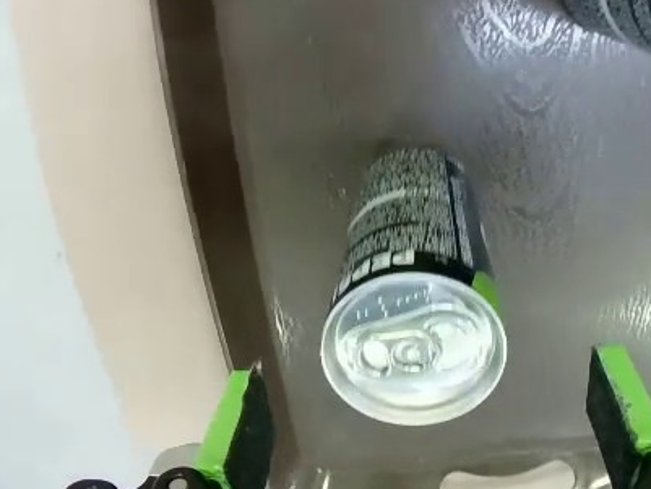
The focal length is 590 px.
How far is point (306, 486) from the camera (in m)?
0.333
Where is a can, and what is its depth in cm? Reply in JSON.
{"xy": [416, 345], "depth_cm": 15.7}
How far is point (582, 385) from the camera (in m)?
0.315
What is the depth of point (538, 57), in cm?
24.7
